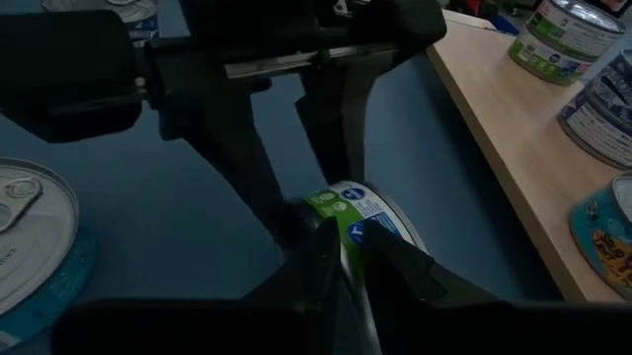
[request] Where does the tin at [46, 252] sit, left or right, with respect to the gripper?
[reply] To line up with the tin at [46, 252], the gripper must shift left.
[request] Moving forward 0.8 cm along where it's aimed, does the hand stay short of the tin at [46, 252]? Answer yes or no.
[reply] yes
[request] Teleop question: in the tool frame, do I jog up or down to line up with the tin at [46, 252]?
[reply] For pointing at the tin at [46, 252], the required vertical shift in the gripper's frame is down.
